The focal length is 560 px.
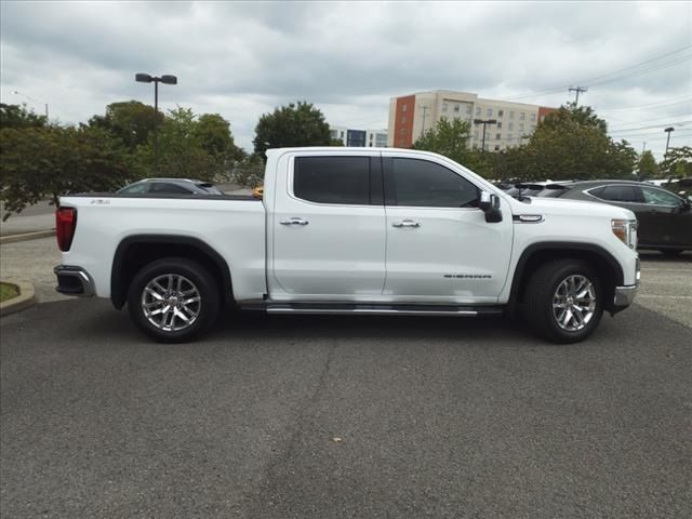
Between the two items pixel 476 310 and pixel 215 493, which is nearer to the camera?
pixel 215 493

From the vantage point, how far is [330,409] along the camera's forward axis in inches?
156

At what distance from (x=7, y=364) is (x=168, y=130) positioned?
23348mm

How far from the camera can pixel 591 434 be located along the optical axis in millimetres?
3588

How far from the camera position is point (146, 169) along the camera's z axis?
1938cm

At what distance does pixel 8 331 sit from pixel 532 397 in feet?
17.0

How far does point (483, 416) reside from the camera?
3.83 metres

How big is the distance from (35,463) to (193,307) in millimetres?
2303

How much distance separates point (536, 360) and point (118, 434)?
3.48 m

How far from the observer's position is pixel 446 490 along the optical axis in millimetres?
2949

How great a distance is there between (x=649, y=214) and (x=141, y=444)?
425 inches

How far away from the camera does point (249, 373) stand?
4656mm

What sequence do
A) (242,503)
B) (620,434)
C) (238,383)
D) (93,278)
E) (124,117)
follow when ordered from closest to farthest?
(242,503), (620,434), (238,383), (93,278), (124,117)

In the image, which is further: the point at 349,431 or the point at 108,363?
the point at 108,363

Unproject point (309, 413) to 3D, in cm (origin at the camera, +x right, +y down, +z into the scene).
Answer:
(-25, 107, 388)

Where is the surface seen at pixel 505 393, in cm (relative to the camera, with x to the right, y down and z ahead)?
(121, 102, 426)

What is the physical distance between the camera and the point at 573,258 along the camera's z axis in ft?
18.0

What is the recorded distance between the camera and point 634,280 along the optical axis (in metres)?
5.50

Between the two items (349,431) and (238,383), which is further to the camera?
(238,383)

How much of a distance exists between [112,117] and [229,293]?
76.8 m

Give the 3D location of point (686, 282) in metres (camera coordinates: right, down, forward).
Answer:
(5.48, 0.37, 9.02)

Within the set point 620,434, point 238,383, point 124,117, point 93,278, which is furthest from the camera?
point 124,117

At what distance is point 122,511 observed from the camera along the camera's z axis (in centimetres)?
277
